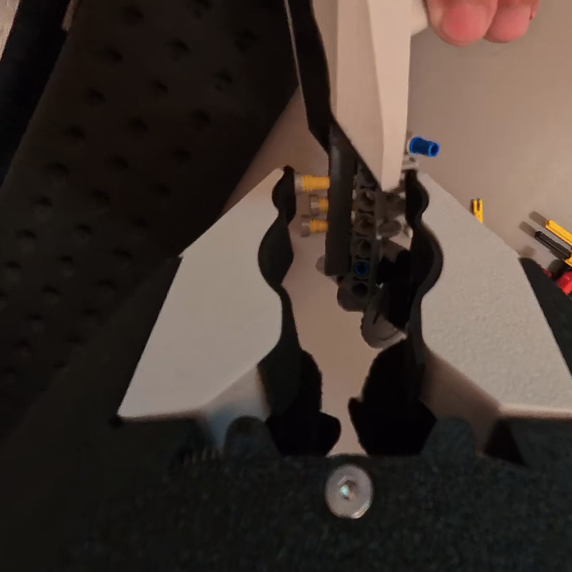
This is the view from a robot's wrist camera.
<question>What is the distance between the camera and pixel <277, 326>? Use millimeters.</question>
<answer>The distance from the camera to pixel <277, 326> is 80 millimeters.</answer>
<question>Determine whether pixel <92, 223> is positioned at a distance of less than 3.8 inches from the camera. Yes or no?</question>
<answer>no</answer>
